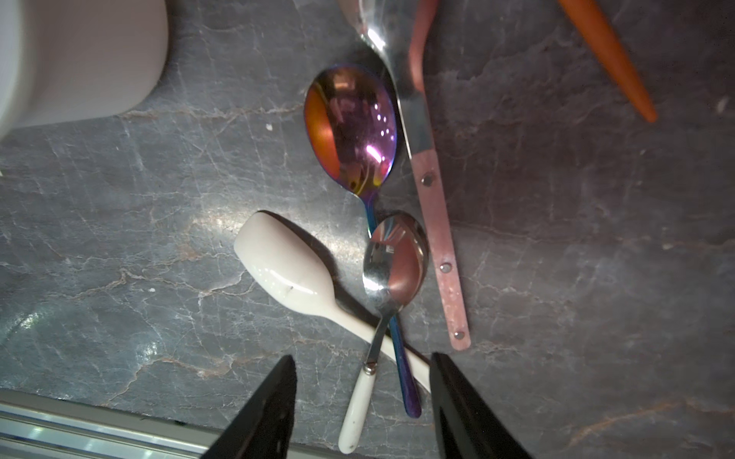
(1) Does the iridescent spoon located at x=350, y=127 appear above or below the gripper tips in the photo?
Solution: The iridescent spoon located at x=350, y=127 appears above the gripper tips in the photo.
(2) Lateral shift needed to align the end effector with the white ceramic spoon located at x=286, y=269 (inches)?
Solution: About 1.6in left.
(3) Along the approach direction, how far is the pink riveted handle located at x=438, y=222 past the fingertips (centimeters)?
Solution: 5.3cm or so.
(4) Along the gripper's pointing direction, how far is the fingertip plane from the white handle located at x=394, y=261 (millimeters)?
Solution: About 55mm.
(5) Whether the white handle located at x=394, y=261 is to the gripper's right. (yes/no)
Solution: Yes
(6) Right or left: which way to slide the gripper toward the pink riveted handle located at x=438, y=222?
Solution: Right, no doubt.
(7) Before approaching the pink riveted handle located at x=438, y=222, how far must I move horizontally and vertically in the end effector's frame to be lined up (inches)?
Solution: The gripper should go 1.4in right and 1.3in up.
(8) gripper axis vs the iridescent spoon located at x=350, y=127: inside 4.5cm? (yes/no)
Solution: No
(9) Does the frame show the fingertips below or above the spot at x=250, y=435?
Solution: The fingertips appear above the spot at x=250, y=435 in the frame.
